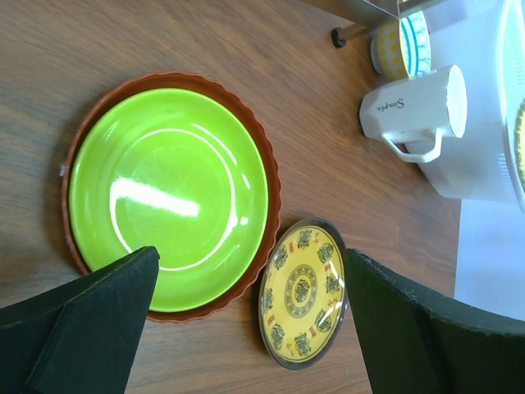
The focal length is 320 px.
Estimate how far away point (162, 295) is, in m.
0.21
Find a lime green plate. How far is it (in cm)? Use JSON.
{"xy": [168, 176], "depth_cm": 22.5}
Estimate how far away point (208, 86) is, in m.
0.23
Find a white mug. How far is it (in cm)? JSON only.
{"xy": [422, 107], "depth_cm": 35.9}
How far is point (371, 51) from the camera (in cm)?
45.2
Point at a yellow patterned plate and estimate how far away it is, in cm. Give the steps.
Location: (303, 300)
Opposite edges: (303, 220), (303, 367)
Size in pixels = 367 - 220 = 147 px
Physical size: about 14.7 cm
Depth = focal length * physical size / size in pixels = 320 * 14.7 / 147 = 32.0 cm
